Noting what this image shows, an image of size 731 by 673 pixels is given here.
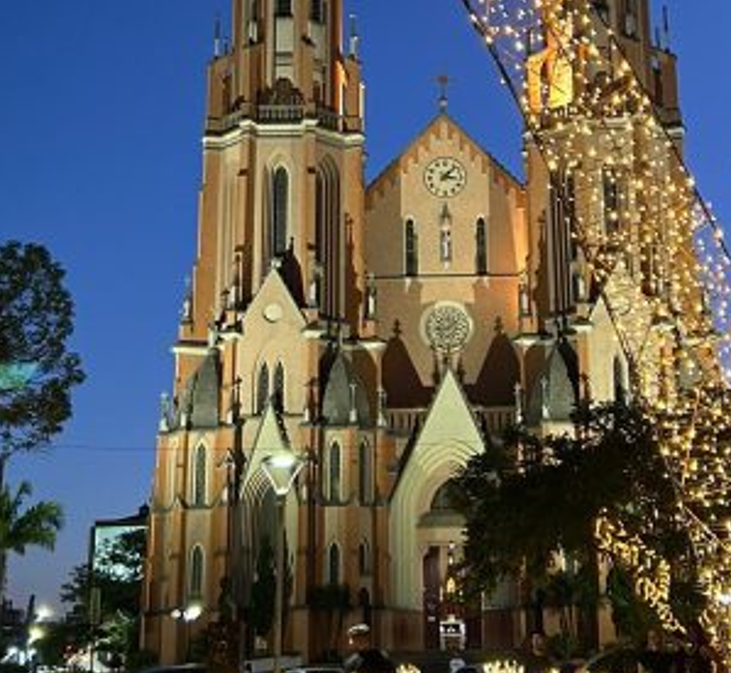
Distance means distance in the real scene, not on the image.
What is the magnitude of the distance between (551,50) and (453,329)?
48.4 m

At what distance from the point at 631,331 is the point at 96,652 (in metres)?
61.6

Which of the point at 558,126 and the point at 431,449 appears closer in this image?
the point at 558,126

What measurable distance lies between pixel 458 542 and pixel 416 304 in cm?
1211

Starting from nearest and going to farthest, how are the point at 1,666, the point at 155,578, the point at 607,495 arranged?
the point at 607,495
the point at 155,578
the point at 1,666

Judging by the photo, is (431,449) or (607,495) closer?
(607,495)

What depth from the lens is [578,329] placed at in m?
53.9

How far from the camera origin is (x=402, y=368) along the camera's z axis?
57.8 meters

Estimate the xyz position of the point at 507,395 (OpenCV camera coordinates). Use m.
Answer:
(6.36, 2.61, 56.11)

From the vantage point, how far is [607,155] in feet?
30.6

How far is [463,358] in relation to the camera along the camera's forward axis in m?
58.2

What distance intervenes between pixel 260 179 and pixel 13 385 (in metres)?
34.0

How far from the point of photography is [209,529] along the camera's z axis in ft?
173

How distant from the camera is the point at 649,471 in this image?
26.1 m

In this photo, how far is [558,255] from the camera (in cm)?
5565

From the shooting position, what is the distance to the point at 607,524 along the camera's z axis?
27.4 m

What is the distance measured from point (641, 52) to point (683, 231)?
1891 inches

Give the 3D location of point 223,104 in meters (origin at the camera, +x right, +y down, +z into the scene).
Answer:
(-6.60, -10.87, 58.84)

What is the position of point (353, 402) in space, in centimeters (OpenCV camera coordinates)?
(-49, 279, 5373)

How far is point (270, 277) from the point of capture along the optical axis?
54.5 m

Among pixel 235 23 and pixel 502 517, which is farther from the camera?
pixel 235 23

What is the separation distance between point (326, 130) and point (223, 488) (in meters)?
16.7

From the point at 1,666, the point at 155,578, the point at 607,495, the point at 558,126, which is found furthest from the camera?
the point at 1,666
